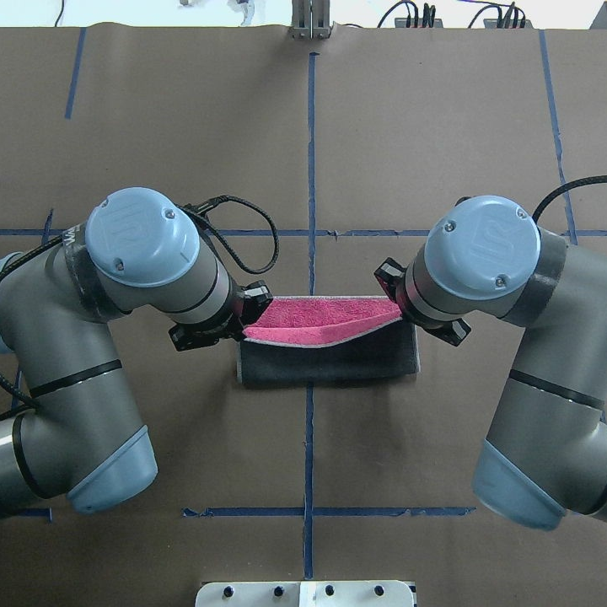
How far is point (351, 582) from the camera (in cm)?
71.1
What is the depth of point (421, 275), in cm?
50.9
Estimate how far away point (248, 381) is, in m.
0.81
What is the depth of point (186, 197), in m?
0.92
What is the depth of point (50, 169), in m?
0.93
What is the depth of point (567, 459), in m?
0.44
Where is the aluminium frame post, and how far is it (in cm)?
(310, 18), 99.2 cm
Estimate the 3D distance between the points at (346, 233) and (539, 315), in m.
0.47
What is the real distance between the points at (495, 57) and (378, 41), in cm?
20.3
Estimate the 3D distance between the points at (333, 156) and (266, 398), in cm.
40.1
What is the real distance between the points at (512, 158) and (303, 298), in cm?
40.9
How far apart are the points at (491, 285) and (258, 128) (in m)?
0.64
